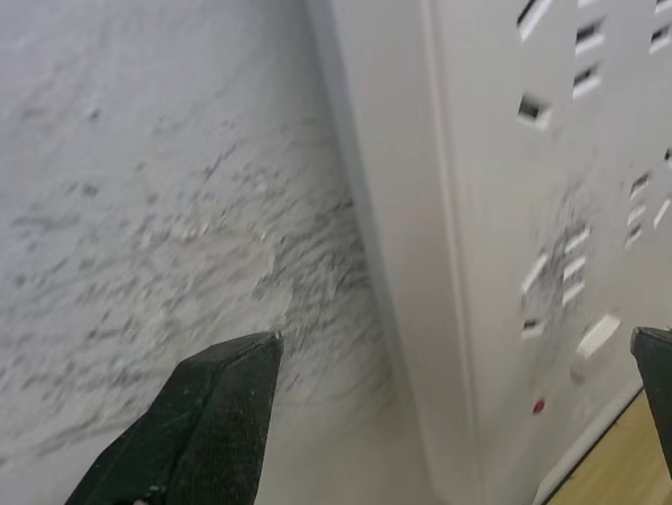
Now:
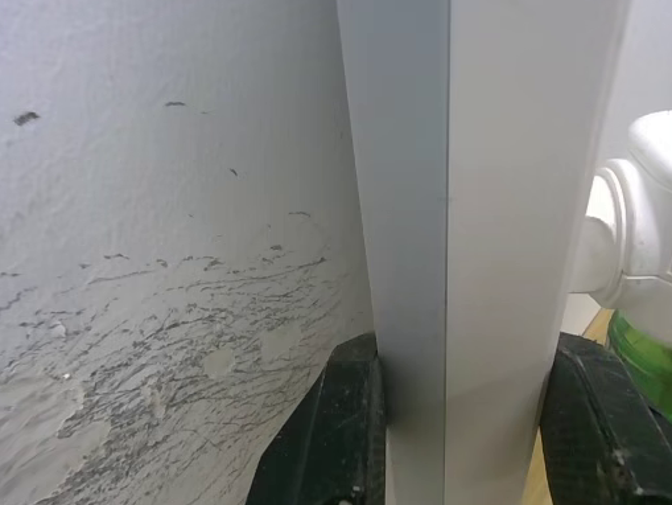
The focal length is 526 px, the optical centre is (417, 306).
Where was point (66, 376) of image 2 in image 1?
[262, 236]
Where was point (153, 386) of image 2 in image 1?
[328, 264]
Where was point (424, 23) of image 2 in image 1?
out of view
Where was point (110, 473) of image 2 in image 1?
[287, 346]
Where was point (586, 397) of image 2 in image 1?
on the gripper
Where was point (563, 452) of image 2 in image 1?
on the gripper
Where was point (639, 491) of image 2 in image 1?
on the gripper
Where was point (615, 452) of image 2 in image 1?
on the gripper
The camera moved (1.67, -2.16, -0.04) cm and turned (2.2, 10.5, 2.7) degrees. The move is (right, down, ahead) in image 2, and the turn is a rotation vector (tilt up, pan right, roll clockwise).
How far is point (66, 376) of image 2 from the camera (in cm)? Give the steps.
Same point in image 1: (262, 236)
Lens distortion: small
Corrected for the turn = (262, 236) rotated by (-2.2, -10.5, -2.7) degrees = (148, 262)
Shift in y = 262 - 376 = -114 px
Pixels from centre = 262 - 306 = -44 px
Depth = (focal length * move down - pixels from centre * move ahead) / shift = (526 * (-2.16) - (-44) * (-0.04)) / (-114) = (-1136.16 - 1.76) / (-114) = -1137.92 / (-114) = 10.0 cm
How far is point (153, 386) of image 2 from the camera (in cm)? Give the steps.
Same point in image 1: (328, 264)
Lens distortion: small
Corrected for the turn = (328, 264) rotated by (-2.2, -10.5, -2.7) degrees = (223, 290)
Shift in y = 290 - 386 = -96 px
Pixels from centre = 290 - 306 = -16 px
Depth = (focal length * move down - pixels from centre * move ahead) / shift = (526 * (-2.16) - (-16) * (-0.04)) / (-96) = (-1136.16 - 0.64) / (-96) = -1136.8 / (-96) = 11.8 cm
